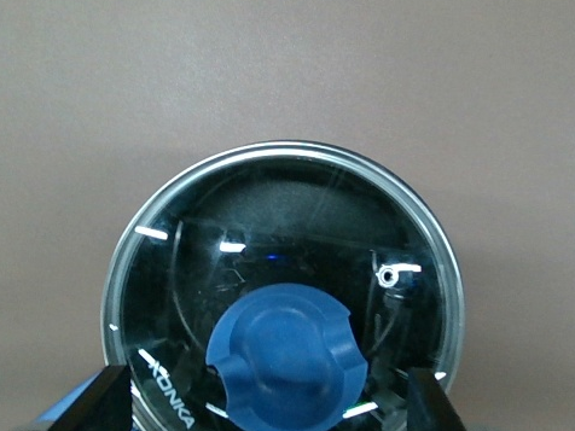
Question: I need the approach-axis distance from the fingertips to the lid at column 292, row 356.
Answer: Approximately 2 centimetres.

